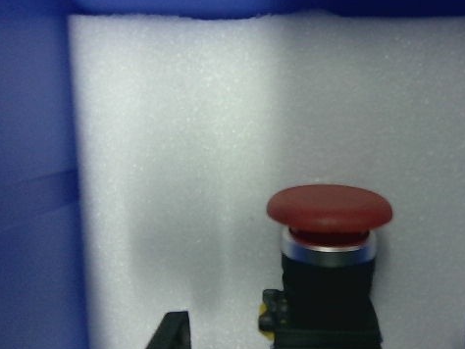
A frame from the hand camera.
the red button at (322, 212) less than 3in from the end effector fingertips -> Yes
